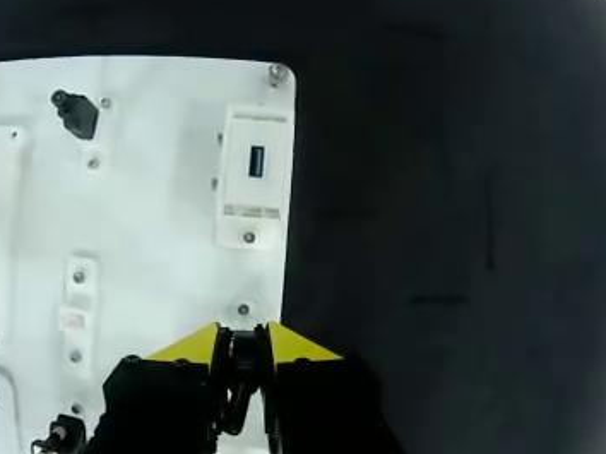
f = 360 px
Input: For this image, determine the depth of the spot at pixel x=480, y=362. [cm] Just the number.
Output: 17.7
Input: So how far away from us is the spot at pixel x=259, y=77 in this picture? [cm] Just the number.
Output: 16.5
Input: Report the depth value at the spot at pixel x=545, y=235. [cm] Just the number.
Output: 19.0
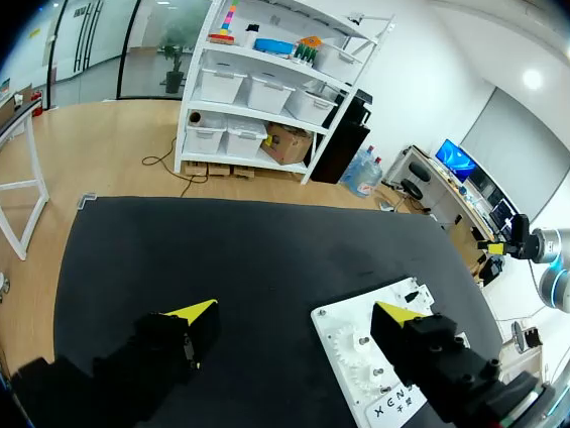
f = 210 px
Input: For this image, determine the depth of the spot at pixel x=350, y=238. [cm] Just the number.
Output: 44.4
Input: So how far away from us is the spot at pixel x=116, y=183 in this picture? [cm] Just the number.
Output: 108.4
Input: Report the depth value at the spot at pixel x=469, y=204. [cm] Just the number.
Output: 187.0
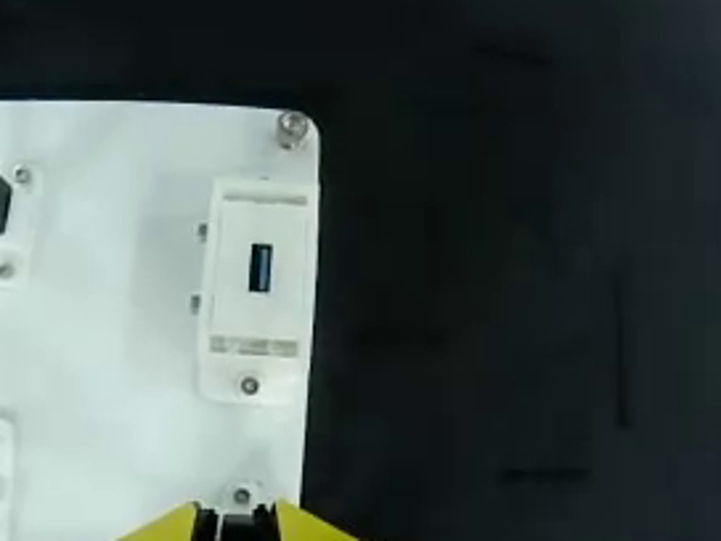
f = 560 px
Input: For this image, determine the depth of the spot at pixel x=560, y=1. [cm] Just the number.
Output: 22.2
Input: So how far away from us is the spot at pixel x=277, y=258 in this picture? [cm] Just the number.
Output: 14.1
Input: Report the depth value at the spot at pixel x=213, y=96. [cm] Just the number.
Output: 17.7
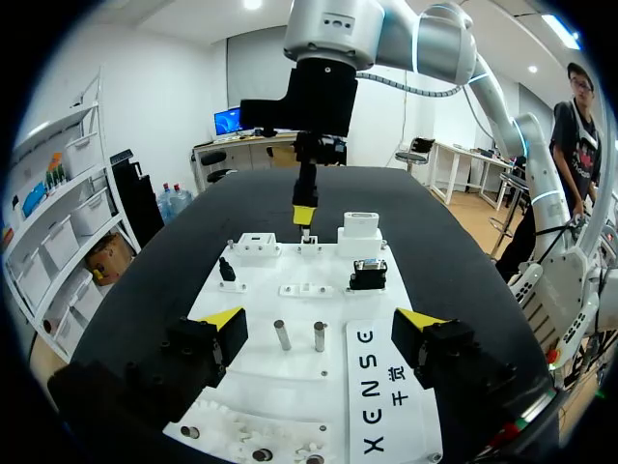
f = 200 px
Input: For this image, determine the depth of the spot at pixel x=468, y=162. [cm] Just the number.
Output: 244.6
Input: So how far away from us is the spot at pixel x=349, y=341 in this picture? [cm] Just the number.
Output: 16.9
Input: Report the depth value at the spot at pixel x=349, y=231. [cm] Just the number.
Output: 26.4
